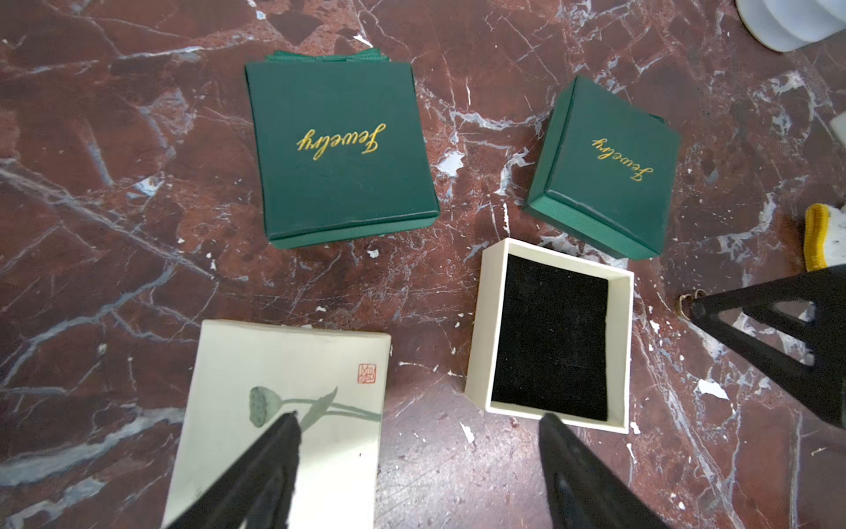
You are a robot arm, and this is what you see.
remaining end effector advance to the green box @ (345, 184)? 85 mm
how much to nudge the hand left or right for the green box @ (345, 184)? 37 mm to the left
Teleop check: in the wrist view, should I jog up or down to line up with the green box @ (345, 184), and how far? 55 mm up
